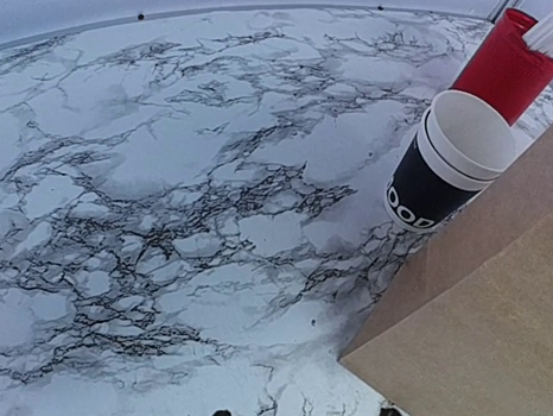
Operator: Compute the depth difference, the spot at pixel (366, 104) minus the spot at pixel (134, 260). A rough figure will do. Tell me briefly.
Robot: 16cm more distance.
Operator: Compute the depth difference, the spot at pixel (321, 125) minus the spot at pixel (170, 258). A rough figure will do. Tell me briefly.
Robot: 11cm more distance.
Operator: Compute the depth difference, the spot at pixel (201, 17) minus the spot at pixel (141, 187). A rough figure will do. Tell me briefly.
Robot: 15cm more distance.
Operator: what depth is the spot at pixel (267, 30) at
A rough figure will do. Tell me briefly.
Robot: Roughly 51cm.
Operator: Quick check: how far is the spot at pixel (201, 17) from the spot at pixel (134, 260)? A rough figure will do. Tell me briefly.
Robot: Estimated: 35cm.
Operator: What is the Euclidean distance between the spot at pixel (267, 30) and the spot at pixel (321, 125)? A rough figure will do. Tell me briefly.
Robot: About 18cm.
